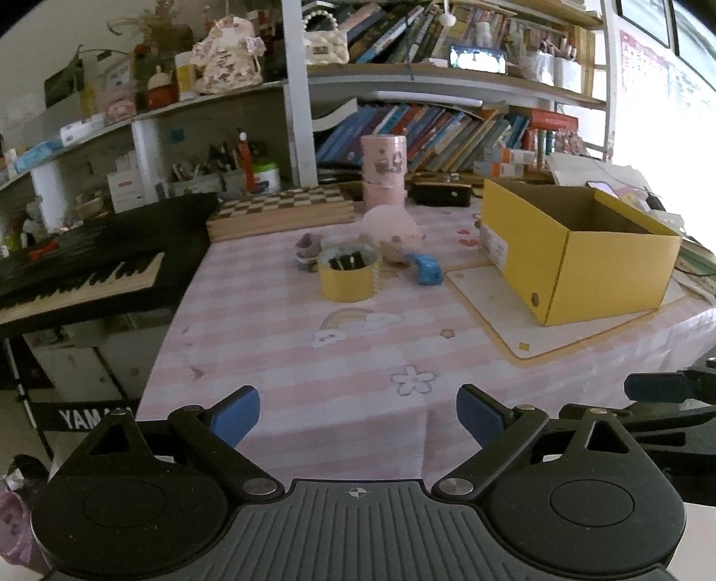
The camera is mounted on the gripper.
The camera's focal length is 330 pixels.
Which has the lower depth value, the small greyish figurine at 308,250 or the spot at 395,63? the small greyish figurine at 308,250
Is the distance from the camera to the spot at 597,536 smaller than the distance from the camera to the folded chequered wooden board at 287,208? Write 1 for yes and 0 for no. 1
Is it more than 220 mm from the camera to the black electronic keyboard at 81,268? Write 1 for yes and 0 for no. 1
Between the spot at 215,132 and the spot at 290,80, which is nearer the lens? the spot at 290,80
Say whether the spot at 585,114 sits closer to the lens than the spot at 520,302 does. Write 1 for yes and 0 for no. 0
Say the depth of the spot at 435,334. 344 mm
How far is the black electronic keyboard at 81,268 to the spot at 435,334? 690 mm
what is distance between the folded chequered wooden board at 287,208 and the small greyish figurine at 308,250 186 mm
